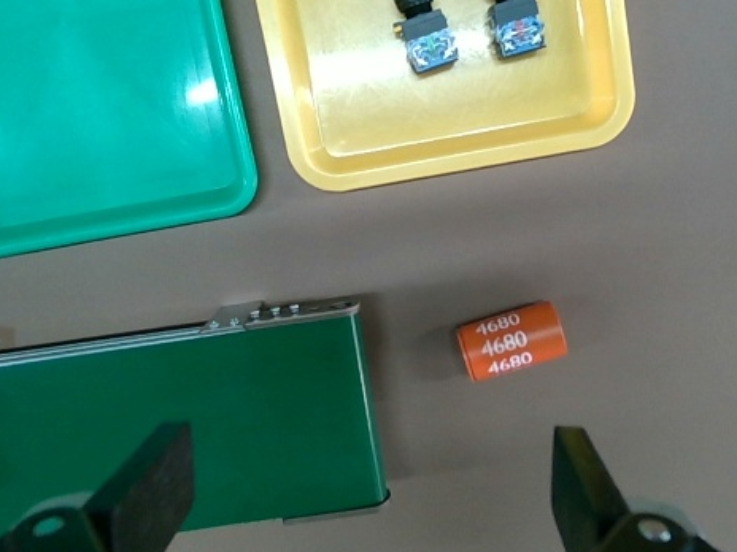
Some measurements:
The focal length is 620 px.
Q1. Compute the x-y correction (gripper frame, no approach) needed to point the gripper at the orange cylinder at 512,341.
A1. Right 9 centimetres, then down 7 centimetres

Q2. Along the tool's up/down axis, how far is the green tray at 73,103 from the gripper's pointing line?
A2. Up 11 centimetres

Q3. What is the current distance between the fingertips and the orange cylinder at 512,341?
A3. About 32 centimetres

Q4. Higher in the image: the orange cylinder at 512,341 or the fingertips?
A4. The orange cylinder at 512,341

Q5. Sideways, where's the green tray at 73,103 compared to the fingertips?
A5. Left 26 centimetres

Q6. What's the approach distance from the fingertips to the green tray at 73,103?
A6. About 33 centimetres

